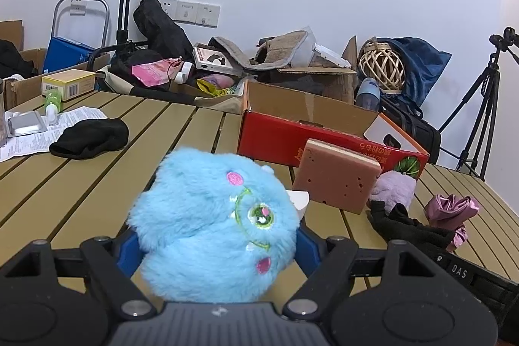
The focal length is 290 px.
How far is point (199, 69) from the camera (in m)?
0.746
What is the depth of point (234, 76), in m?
0.763
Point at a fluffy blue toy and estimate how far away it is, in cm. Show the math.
Position in the image: (215, 223)
Opposite edges: (128, 217), (295, 240)
Size in pixels = √((295 - 128)² + (240 - 217)²) = 169 px
Actual size ≈ 8.0 cm
Depth = focal length · actual size / size in pixels = 290 · 8.0 / 169 = 13.7 cm
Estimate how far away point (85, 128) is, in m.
0.369
